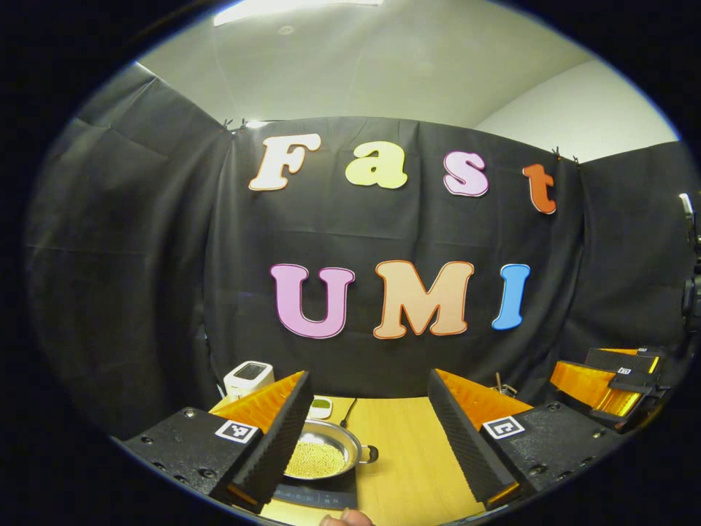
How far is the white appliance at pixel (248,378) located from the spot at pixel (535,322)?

43.2 inches.

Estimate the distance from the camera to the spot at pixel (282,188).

31.6 inches.

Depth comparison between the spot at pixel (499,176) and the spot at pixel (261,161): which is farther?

The spot at pixel (261,161).

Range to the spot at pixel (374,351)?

30.6 inches.

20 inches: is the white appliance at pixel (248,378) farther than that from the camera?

Yes.

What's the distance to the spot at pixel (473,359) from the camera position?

29.5 inches.

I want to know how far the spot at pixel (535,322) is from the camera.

27.1 inches.

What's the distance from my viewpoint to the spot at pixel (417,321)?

29.5 inches.

